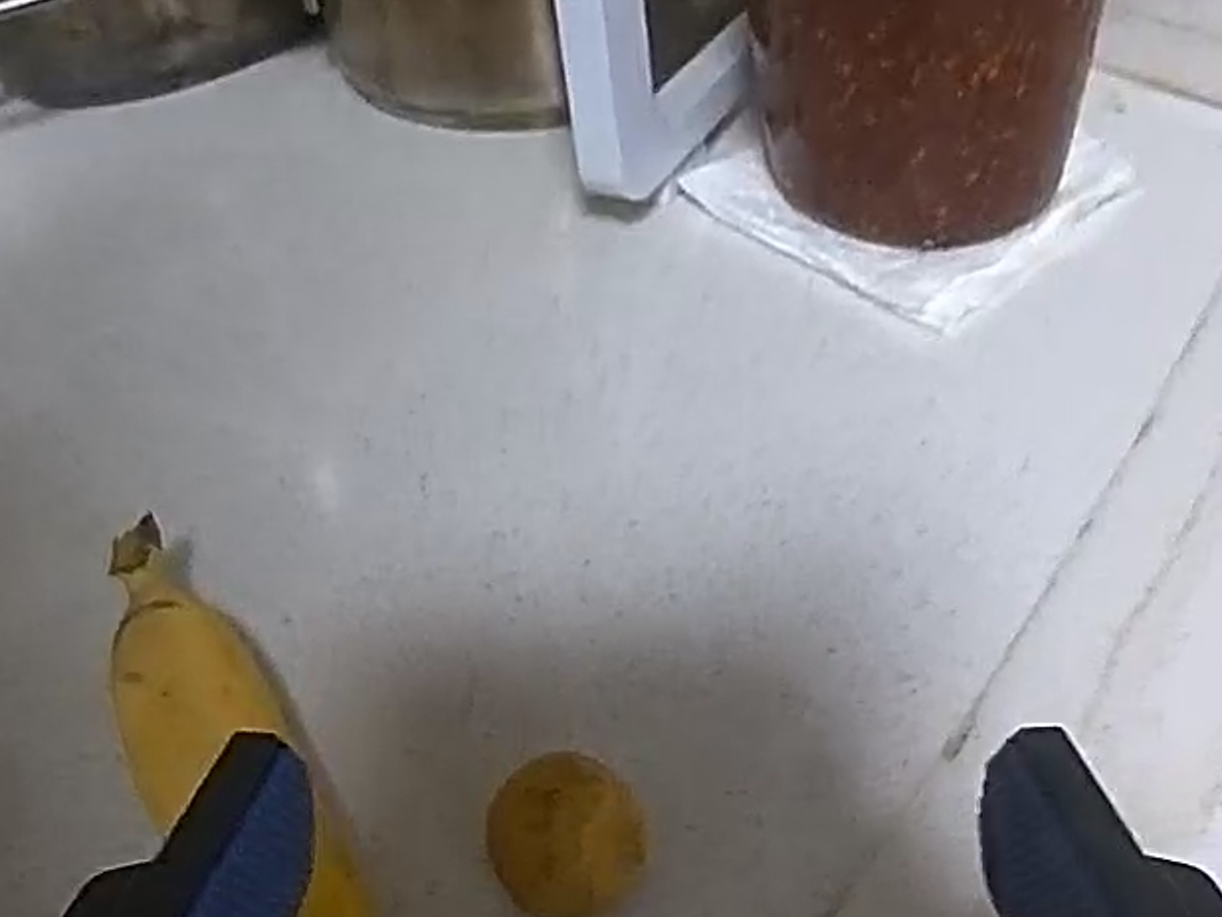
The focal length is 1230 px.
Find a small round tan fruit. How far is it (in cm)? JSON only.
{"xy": [565, 826], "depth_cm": 18.6}
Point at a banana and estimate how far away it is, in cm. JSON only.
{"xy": [191, 684], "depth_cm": 20.6}
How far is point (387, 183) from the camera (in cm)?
37.2
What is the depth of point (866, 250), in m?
0.321
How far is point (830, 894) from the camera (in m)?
0.195
